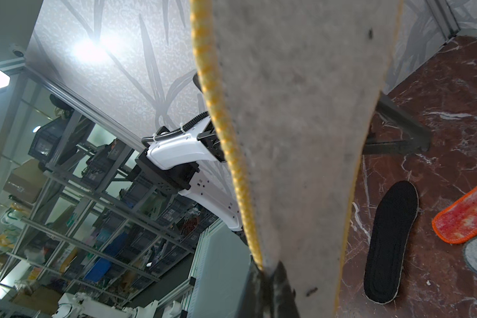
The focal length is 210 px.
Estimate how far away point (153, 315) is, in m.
0.958
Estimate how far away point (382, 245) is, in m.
0.428
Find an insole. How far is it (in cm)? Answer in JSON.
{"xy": [397, 208], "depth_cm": 44.9}
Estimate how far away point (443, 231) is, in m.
0.368
